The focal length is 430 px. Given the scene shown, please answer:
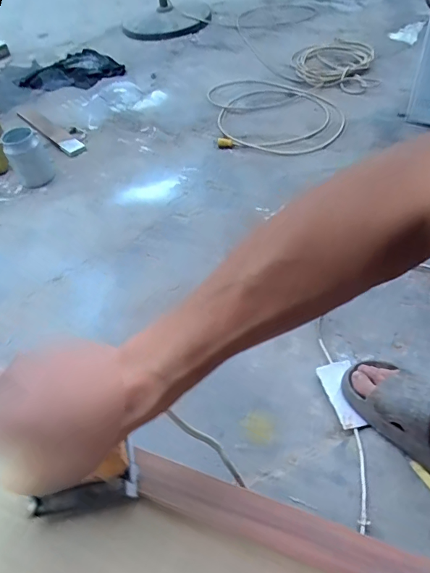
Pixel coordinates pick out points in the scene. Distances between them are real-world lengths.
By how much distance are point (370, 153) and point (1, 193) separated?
1.01 m

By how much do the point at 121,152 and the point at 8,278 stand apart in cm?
52.0

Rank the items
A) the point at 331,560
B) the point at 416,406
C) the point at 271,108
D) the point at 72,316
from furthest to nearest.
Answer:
the point at 271,108 > the point at 72,316 > the point at 416,406 > the point at 331,560

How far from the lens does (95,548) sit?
39.3 cm

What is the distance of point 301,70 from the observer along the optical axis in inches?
57.09

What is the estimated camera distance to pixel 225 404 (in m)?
0.72

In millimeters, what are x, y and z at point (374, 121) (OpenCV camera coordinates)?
(447, -462, 1198)

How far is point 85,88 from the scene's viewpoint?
1.53m

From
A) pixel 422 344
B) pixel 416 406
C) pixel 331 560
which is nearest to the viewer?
pixel 331 560

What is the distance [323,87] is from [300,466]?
1179mm

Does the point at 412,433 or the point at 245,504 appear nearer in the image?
the point at 245,504

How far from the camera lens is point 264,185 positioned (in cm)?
108.8

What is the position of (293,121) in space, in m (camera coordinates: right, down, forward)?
(0.225, -0.473, 1.224)

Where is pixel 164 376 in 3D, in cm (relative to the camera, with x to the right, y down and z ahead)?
(-3.4, 6.0, 28.5)

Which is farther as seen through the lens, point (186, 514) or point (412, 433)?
point (412, 433)

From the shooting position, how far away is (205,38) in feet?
5.63

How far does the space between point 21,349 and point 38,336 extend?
0.04 metres

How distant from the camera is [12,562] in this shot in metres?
0.39

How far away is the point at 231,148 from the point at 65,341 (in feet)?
2.31

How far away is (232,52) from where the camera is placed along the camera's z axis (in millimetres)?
1579

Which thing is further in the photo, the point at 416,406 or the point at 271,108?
the point at 271,108

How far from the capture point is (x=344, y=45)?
4.932 ft

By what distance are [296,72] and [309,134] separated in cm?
40.5
